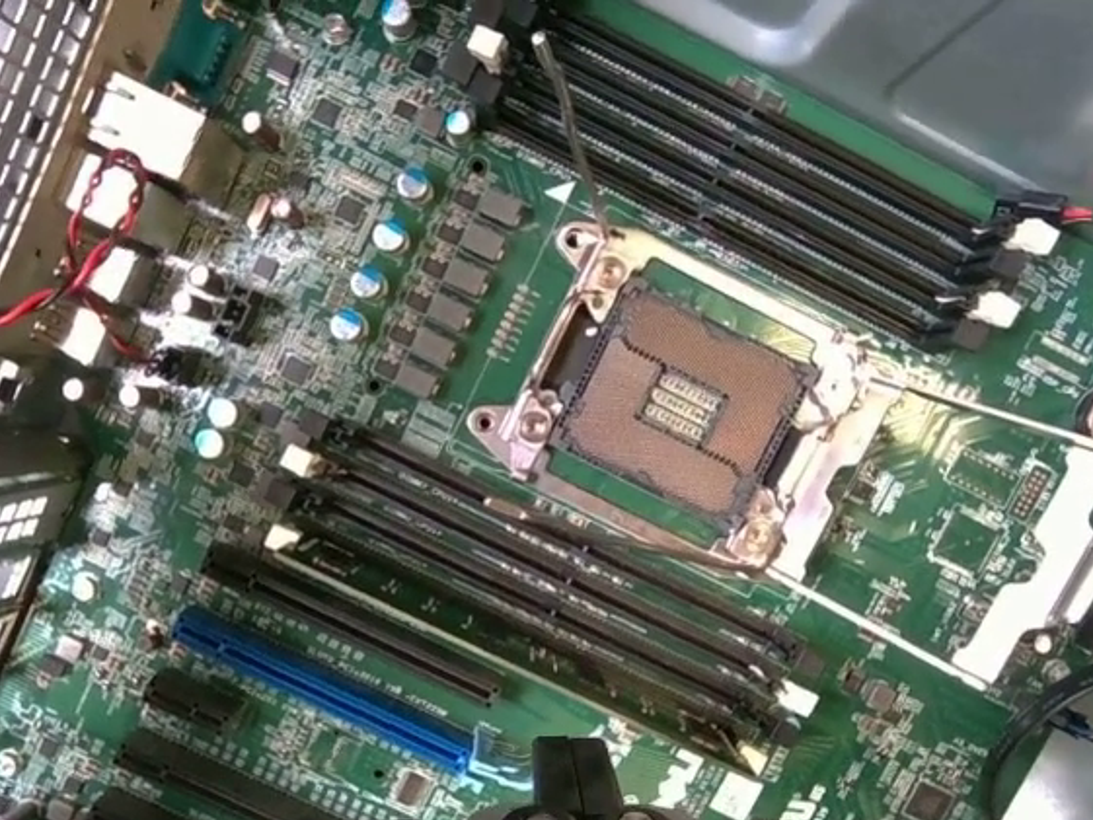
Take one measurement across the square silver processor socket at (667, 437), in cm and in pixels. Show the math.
Actual size ≈ 7.7 cm
Edges: (622, 529), (745, 280)
Apparent size = √((745 − 622)² + (529 − 280)²) = 278 px
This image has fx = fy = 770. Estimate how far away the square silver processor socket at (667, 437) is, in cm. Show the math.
Distance = focal length × actual size ÷ apparent size = 770 × 7.7 ÷ 278 = 21.3 cm
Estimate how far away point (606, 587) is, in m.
0.217
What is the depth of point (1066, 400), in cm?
21.5
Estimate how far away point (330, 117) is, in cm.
20.7
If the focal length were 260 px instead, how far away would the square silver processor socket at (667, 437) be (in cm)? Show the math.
Distance = focal length × actual size ÷ apparent size = 260 × 7.7 ÷ 278 = 7.2 cm
